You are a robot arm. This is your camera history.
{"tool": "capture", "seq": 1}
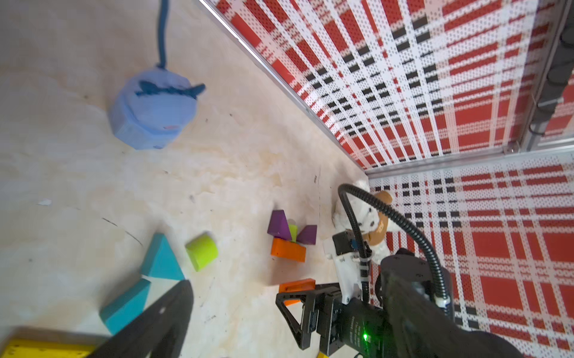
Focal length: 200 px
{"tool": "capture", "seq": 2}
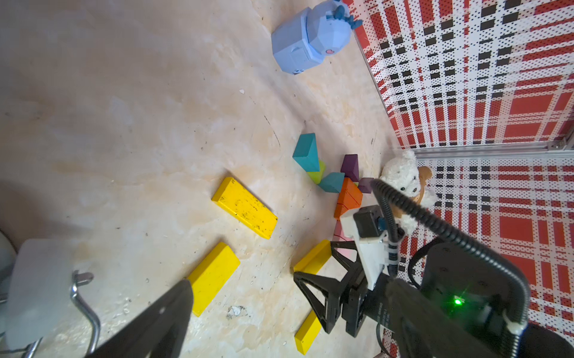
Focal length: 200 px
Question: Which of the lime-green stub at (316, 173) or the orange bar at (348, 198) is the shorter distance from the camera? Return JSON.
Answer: {"value": "lime-green stub"}

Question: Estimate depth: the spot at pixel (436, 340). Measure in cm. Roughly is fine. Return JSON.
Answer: {"value_cm": 6}

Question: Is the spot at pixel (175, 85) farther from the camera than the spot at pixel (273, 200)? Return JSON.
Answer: {"value": false}

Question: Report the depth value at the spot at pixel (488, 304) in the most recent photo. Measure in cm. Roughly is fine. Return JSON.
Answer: {"value_cm": 17}

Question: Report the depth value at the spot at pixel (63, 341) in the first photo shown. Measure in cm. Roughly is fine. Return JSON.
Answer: {"value_cm": 17}

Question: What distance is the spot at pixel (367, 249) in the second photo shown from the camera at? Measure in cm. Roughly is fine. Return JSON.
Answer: {"value_cm": 25}

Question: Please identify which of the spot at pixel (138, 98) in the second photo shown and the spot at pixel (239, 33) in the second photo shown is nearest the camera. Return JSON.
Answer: {"value": "spot at pixel (138, 98) in the second photo shown"}

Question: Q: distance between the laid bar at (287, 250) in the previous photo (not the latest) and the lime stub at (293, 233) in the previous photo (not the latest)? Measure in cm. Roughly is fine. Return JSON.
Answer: {"value_cm": 3}

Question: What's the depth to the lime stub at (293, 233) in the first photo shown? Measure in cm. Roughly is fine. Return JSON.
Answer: {"value_cm": 41}

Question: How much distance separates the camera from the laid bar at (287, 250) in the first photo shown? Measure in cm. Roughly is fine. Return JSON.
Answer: {"value_cm": 39}

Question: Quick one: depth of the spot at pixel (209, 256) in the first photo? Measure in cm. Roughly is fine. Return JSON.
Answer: {"value_cm": 27}

